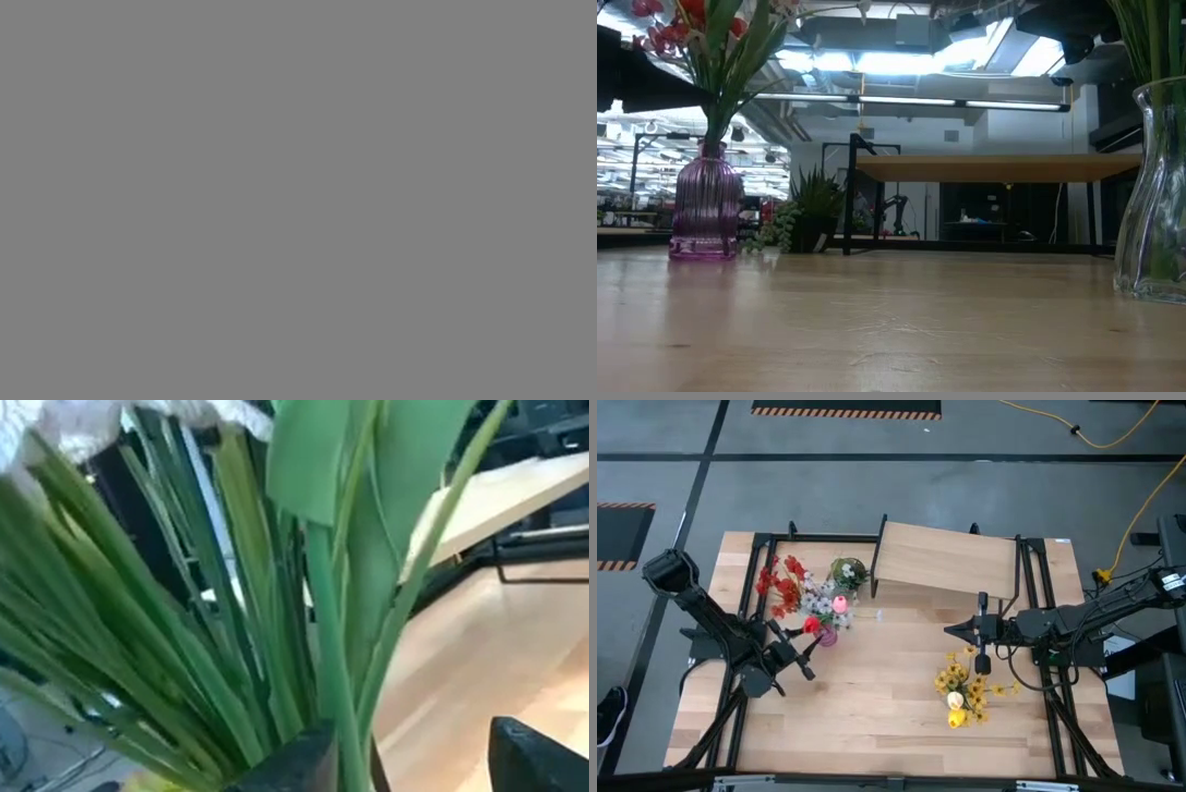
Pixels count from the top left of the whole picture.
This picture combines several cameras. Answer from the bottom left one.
### Estimate how far the stems at column 244, row 658 sits to the left or right of the gripper tips.
Options: right by 0.04 metres | left by 0.04 metres
left by 0.04 metres

### Given the gripper's current pointing direction, how far ahead of the fingertips is the stems at column 244, row 658?
Options: 0.04 metres | 0.02 metres
0.02 metres

